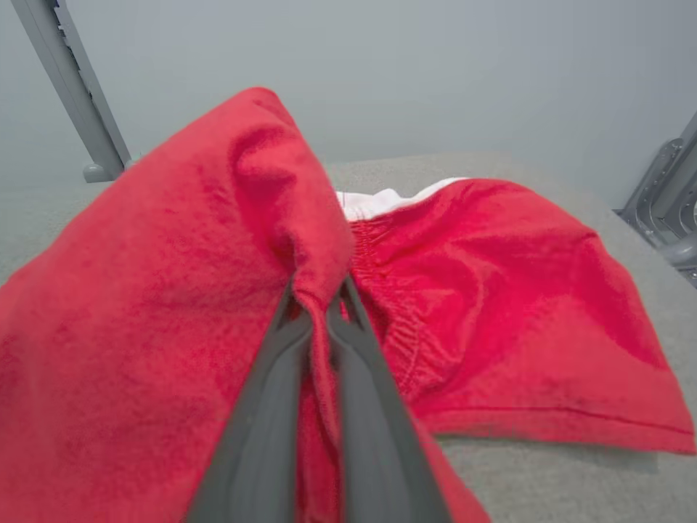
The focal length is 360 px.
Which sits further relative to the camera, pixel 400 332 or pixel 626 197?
pixel 626 197

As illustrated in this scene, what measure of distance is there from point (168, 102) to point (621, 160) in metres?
0.792

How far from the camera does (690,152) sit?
0.643m

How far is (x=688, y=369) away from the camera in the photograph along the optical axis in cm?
19.2

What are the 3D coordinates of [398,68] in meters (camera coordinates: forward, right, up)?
(0.519, 0.073, 0.283)

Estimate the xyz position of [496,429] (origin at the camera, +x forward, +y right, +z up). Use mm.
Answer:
(144, 59, -67)

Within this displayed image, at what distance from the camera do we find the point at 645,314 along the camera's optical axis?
17.4 cm

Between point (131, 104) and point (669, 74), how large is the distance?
840 mm

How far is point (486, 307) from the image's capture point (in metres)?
0.171

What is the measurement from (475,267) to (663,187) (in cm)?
74.5

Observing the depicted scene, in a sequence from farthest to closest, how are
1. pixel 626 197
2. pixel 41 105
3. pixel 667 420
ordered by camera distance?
pixel 626 197, pixel 41 105, pixel 667 420

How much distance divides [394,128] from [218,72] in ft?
0.922

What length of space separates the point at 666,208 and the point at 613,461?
0.759 metres

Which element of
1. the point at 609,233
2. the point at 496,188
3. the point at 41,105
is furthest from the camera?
the point at 41,105

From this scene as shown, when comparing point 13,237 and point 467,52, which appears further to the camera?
point 467,52

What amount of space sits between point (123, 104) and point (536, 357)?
0.608 m

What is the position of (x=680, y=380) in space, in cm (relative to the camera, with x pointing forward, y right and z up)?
(18.7, 17.0, -6.1)

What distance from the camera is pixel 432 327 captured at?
0.157m

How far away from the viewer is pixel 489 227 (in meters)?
0.196

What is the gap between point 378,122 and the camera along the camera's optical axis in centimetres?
57.2

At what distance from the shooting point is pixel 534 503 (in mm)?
141

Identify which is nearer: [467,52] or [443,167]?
[443,167]

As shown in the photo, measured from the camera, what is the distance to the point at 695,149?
637 mm
